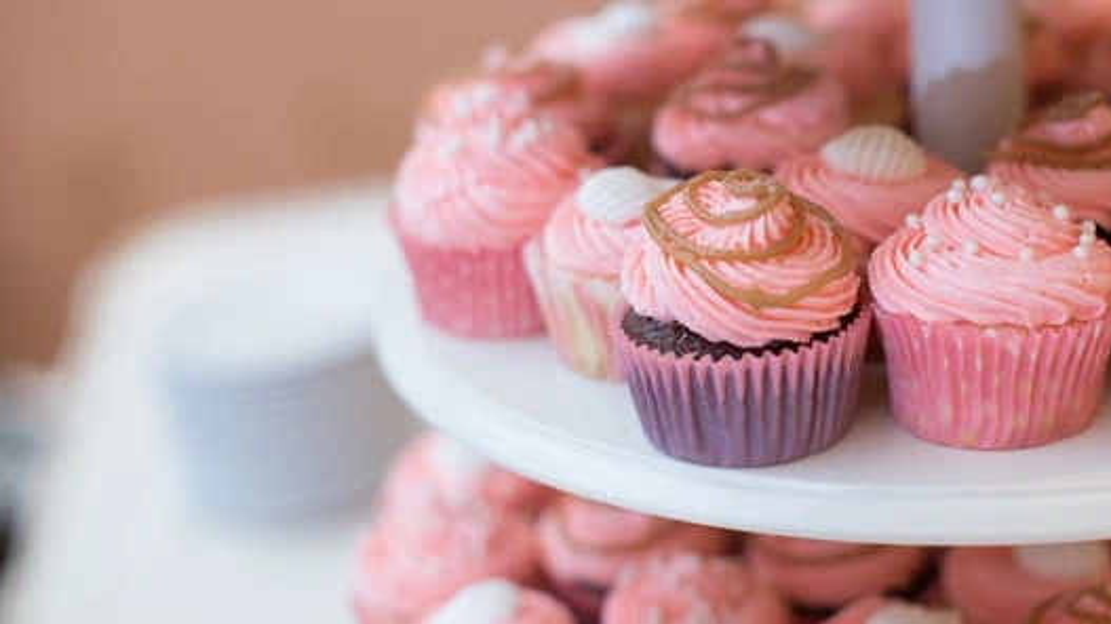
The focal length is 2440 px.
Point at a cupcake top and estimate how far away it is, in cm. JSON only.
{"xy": [998, 262], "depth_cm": 66.0}
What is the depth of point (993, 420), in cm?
66.6
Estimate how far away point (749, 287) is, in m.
0.661
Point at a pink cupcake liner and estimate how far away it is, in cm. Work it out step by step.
Pixel: (747, 399)
Edge pixels: (635, 405), (856, 391)
Apparent size = sqrt((856 - 635)^2 + (405 - 391)^2) = 221 px
True size ≈ 6.1 cm
Distance from the camera = focal length * true size / apparent size = 2440 * 6.1 / 221 = 67.3 cm
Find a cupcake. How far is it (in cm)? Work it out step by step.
Pixel: (741, 323)
Edge pixels: (726, 173), (755, 464)
Apparent size = sqrt((755 - 726)^2 + (464 - 173)^2) = 292 px
True size ≈ 8.0 cm
Distance from the camera = focal length * true size / apparent size = 2440 * 8.0 / 292 = 66.8 cm
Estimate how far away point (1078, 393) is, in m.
0.666
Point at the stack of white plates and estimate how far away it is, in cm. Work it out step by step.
Pixel: (281, 393)
Edge pixels: (273, 268), (289, 513)
Apparent size = sqrt((289 - 273)^2 + (513 - 268)^2) = 246 px
True size ≈ 11.4 cm
Distance from the camera = focal length * true size / apparent size = 2440 * 11.4 / 246 = 113.1 cm
